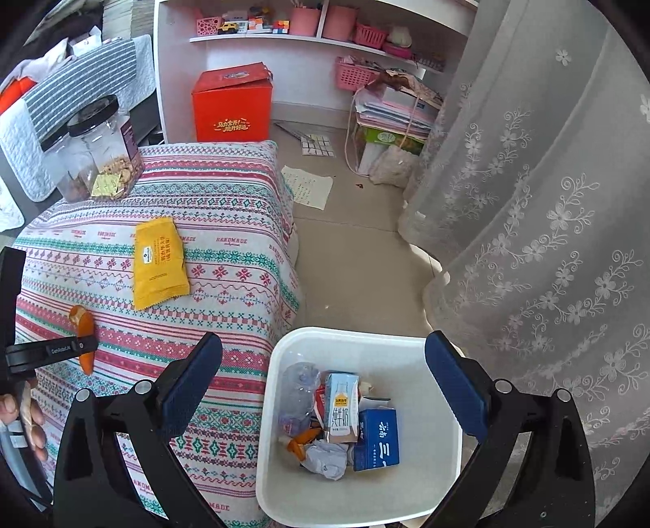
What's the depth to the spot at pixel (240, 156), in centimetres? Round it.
about 40 centimetres
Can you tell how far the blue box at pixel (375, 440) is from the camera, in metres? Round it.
about 0.31 metres
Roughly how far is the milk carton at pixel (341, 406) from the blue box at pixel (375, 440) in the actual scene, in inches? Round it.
about 3 inches
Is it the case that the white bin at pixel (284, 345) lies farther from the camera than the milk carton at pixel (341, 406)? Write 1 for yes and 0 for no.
0
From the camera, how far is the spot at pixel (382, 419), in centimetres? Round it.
about 34 centimetres
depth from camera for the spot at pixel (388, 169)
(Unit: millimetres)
about 777 millimetres
